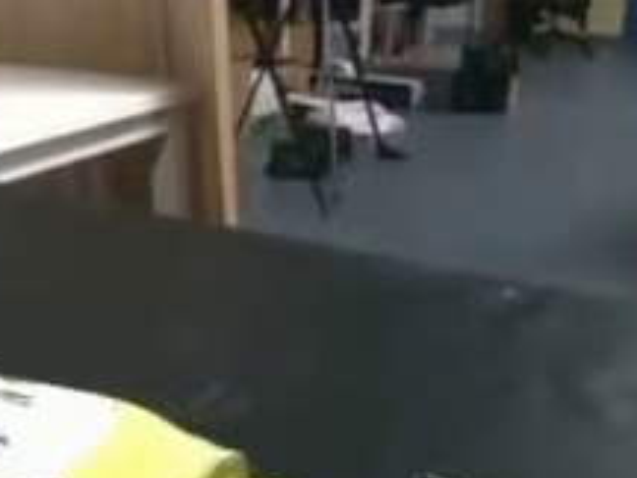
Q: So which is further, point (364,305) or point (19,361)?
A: point (364,305)
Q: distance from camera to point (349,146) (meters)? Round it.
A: 4.4
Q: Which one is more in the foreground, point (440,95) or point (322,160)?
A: point (322,160)
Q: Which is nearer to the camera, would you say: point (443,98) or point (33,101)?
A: point (33,101)
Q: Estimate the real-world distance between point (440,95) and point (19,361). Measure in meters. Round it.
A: 4.9
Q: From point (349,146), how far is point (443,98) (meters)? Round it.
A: 1.0
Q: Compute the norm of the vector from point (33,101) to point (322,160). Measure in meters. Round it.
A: 2.8
